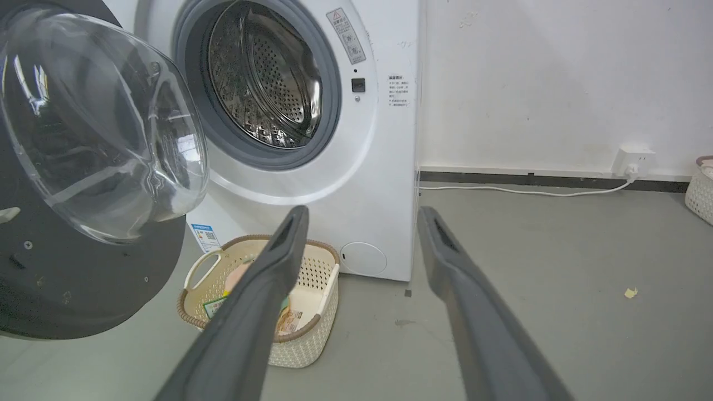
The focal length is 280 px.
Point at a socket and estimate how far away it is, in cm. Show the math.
Position in the image: (637, 155)
Opposite edges: (615, 160), (654, 162)
Size in the image = √((654 − 615)² + (162 − 160)²) = 39 px
Real size ≈ 11.3 cm
Depth = focal length × real size ÷ size in the image = 280 × 11.3 ÷ 39 = 81.1 cm
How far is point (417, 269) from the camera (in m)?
0.71
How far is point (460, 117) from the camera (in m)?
0.93
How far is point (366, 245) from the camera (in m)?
0.62
